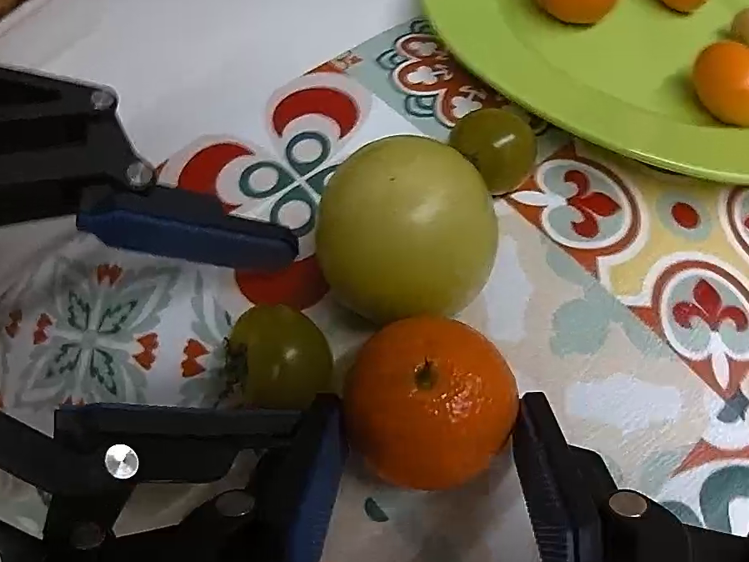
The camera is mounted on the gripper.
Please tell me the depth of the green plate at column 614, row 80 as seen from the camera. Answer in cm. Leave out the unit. 18.8
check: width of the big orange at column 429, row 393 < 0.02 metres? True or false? False.
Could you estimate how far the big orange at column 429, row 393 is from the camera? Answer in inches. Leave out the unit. 3.8
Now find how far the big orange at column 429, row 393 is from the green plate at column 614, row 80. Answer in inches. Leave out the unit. 6.1
